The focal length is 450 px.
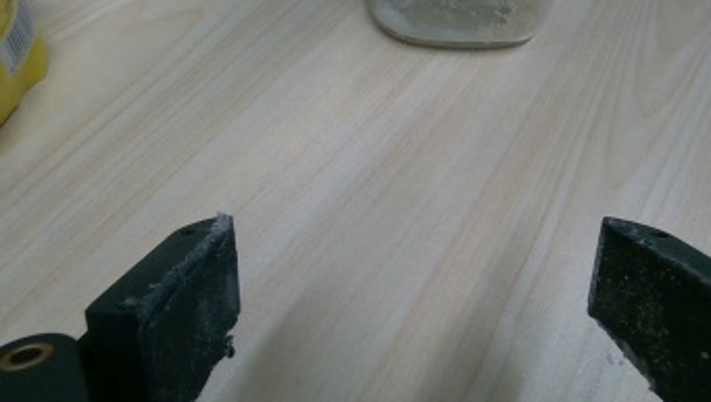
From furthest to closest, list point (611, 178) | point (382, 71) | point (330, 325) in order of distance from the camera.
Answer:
point (382, 71)
point (611, 178)
point (330, 325)

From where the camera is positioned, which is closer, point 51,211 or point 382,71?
point 51,211

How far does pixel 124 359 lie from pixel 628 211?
0.145m

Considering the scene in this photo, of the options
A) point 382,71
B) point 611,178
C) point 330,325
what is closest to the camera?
point 330,325

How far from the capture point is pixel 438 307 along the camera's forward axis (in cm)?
12.3

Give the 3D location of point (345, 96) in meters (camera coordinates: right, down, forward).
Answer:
(-0.003, -0.037, 0.161)

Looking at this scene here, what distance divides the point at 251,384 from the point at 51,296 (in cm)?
5.9

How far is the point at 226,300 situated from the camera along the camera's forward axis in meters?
0.089

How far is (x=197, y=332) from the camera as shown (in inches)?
3.04

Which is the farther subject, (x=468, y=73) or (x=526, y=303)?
(x=468, y=73)

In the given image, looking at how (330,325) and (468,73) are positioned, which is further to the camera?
(468,73)

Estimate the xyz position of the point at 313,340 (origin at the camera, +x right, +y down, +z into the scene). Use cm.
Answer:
(-1.1, 3.6, 11.7)

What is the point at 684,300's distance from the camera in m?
0.063

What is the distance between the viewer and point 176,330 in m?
0.070

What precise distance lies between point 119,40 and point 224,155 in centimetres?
6.8

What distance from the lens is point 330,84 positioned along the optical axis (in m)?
0.164

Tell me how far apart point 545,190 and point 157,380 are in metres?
0.124

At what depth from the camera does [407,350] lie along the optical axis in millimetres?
117

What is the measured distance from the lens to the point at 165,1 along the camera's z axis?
18.4 centimetres

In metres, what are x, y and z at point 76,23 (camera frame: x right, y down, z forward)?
(-0.105, -0.067, 0.174)

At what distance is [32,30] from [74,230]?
6.9 cm

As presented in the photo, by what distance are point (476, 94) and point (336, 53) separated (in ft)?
0.180

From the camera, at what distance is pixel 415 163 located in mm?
148
